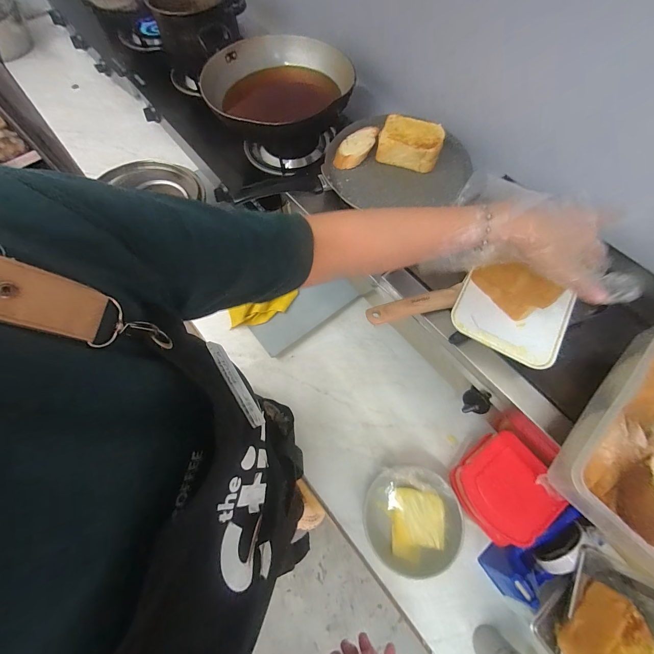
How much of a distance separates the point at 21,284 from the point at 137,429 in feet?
0.30

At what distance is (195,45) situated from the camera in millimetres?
779

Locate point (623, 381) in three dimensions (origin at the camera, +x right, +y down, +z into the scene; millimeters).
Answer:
(356, 66, 370)

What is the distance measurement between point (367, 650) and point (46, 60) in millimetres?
1734

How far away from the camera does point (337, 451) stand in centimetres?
56.8

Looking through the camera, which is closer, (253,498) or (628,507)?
(253,498)

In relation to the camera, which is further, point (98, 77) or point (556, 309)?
point (98, 77)

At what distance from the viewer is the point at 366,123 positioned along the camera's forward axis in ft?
2.08

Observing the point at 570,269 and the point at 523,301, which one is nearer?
the point at 570,269

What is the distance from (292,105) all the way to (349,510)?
34.40 inches

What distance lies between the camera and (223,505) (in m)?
0.23

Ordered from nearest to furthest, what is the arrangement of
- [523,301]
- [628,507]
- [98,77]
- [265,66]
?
[628,507]
[523,301]
[265,66]
[98,77]

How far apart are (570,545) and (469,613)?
191 mm

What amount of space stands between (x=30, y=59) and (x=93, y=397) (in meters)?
1.53

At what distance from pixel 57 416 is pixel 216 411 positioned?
9.0 cm

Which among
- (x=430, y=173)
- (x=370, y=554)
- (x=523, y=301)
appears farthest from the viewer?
(x=430, y=173)

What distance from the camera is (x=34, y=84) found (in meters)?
1.02

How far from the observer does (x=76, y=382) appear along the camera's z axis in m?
0.16

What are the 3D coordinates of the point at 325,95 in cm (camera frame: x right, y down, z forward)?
(-0.4, -53.1, 70.6)

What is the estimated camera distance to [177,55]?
32.37 inches

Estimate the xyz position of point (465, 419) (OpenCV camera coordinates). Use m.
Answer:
(0.262, 0.175, 0.581)

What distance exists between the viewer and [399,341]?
2.098 ft

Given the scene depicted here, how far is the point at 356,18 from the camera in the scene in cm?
103.1
